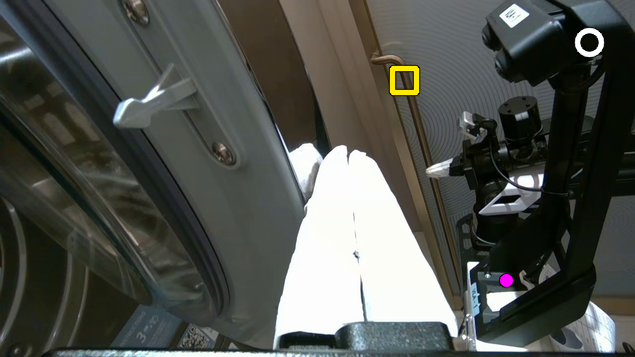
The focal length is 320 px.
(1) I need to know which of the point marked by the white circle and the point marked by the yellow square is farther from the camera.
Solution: the point marked by the yellow square
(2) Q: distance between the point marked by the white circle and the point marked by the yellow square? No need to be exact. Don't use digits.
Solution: sixty-nine centimetres
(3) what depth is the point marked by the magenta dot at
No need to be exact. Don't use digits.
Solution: thirty-four centimetres
